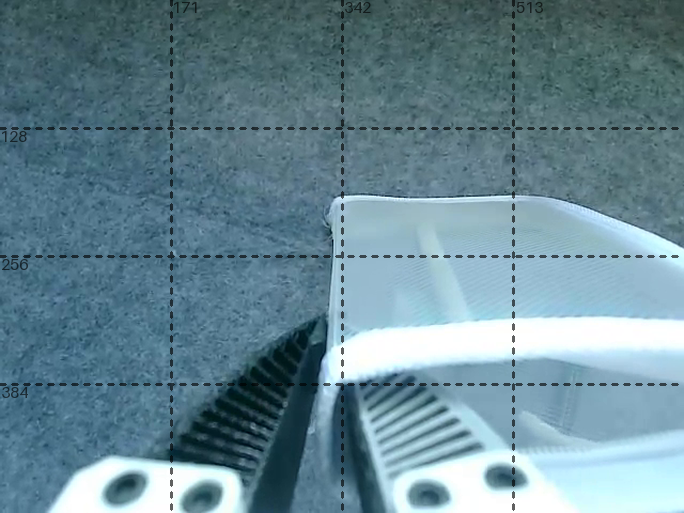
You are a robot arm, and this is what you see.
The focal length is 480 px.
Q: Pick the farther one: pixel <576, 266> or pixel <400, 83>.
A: pixel <400, 83>
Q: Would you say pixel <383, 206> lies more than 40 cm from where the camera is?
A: nope
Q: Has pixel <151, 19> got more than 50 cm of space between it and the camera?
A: nope
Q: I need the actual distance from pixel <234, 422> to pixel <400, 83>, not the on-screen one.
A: about 27.5 cm
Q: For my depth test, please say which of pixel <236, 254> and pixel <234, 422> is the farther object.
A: pixel <236, 254>
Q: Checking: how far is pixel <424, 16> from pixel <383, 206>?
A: about 14.3 cm
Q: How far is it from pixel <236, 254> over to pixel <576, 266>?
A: about 19.8 cm
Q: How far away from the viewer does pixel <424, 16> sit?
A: about 33.2 cm
